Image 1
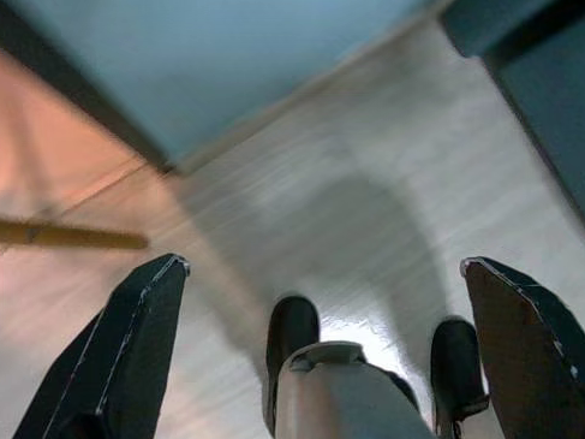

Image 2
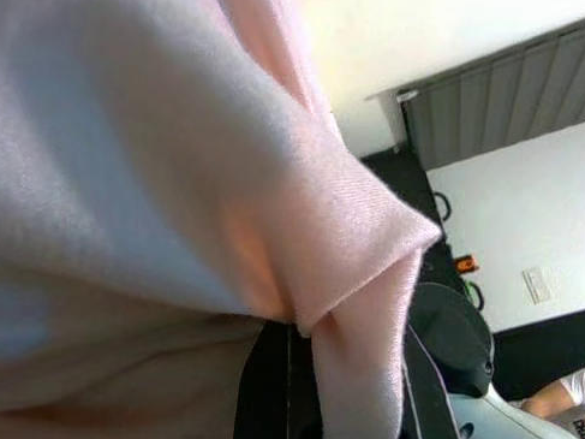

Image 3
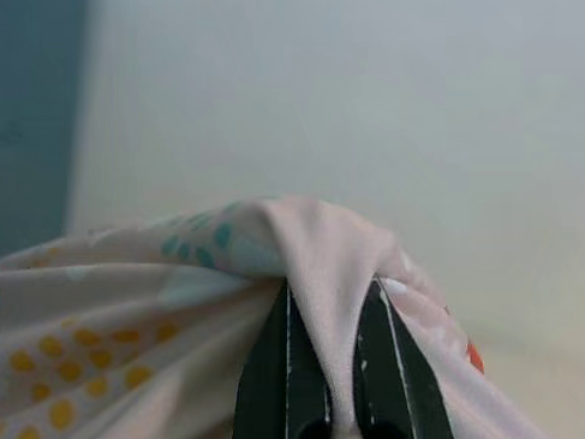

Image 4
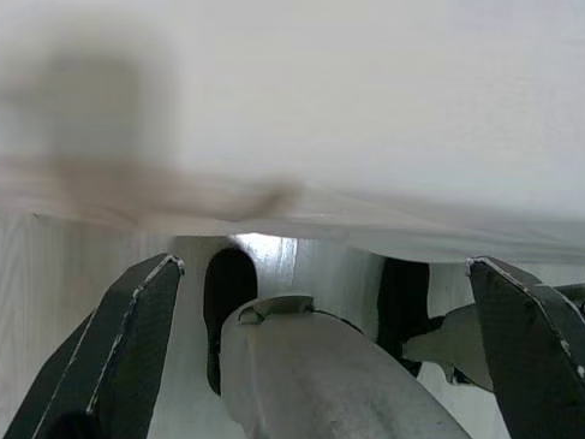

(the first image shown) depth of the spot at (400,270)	26.2 inches
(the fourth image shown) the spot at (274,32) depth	8.4 inches
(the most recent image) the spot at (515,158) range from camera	9.4 inches
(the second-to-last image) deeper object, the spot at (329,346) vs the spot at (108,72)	the spot at (108,72)
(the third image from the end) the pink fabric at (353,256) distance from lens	2.6 inches
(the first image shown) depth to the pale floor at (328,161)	25.9 inches
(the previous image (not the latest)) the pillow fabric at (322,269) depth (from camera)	3.6 inches
